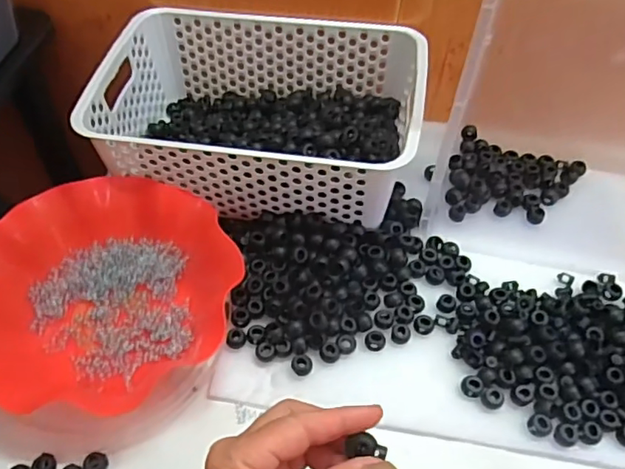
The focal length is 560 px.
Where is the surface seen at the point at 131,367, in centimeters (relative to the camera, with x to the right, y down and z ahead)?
(-15.5, 11.4, 46.1)

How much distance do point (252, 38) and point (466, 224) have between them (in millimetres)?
304

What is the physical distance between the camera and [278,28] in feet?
2.00

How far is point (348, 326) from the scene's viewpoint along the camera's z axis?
1.598 ft

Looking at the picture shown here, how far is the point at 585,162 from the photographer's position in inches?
24.71

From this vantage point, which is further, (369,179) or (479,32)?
(369,179)

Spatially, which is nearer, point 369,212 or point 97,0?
point 369,212

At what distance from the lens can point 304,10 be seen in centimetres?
59.5

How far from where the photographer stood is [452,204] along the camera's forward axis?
57.8 cm

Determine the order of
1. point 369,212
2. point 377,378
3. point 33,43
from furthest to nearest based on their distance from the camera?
point 33,43
point 369,212
point 377,378

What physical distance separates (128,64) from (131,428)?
1.219ft

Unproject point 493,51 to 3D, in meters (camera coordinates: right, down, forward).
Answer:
(0.178, -0.180, 0.578)

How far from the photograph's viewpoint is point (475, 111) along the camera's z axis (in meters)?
0.62

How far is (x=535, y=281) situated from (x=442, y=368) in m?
0.14

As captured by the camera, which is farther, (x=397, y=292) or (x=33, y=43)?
(x=33, y=43)

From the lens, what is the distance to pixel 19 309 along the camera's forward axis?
0.48 m

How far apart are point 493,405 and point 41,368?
371mm

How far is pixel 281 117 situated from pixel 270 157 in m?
0.12

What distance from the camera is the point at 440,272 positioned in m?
0.53

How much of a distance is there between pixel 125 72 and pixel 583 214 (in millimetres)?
497

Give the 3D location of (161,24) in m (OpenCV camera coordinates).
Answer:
(-0.166, -0.228, 0.620)

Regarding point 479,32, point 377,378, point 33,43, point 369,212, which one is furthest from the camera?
point 33,43

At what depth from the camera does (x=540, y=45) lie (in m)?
0.57
